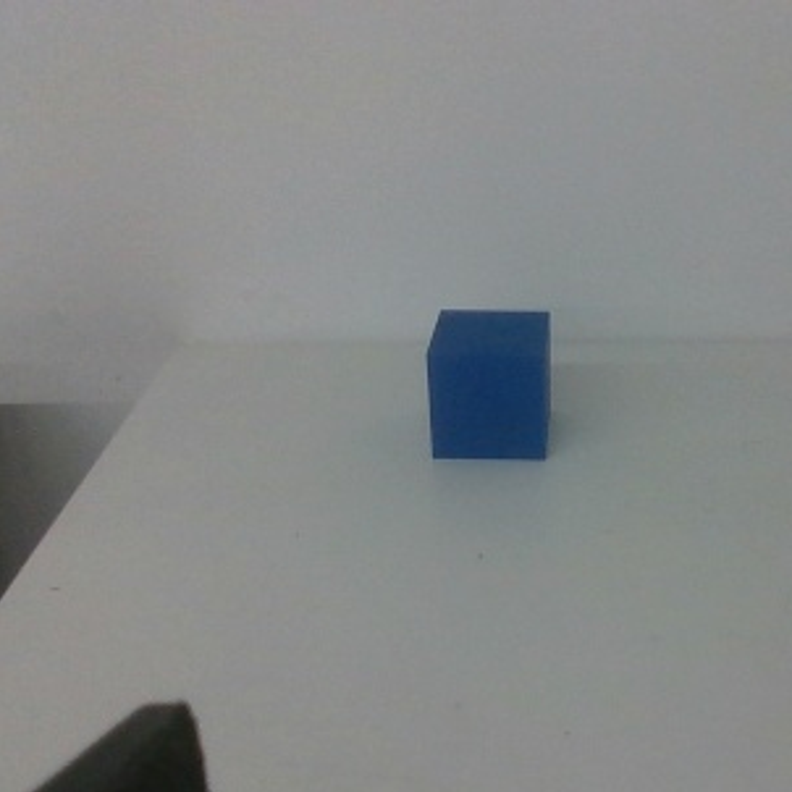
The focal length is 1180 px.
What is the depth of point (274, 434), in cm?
56.6
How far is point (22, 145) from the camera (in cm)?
60.5
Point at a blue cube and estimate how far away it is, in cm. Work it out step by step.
Position in the image: (491, 344)
Edges: (489, 313), (489, 457)
Size in the image = 457 - 313 = 144 px
Actual size ≈ 6.6 cm
Distance from the camera = focal length × actual size / size in the image = 1180 × 6.6 / 144 = 54.1 cm
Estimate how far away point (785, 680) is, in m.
0.397
